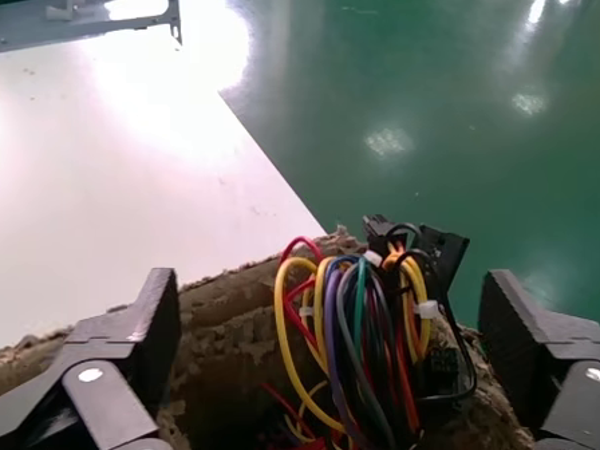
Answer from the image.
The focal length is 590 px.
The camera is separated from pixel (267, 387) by 209 mm.
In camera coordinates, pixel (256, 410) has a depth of 214 mm.
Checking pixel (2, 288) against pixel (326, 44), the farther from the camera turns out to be pixel (326, 44).
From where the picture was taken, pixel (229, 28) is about 2287 mm away.
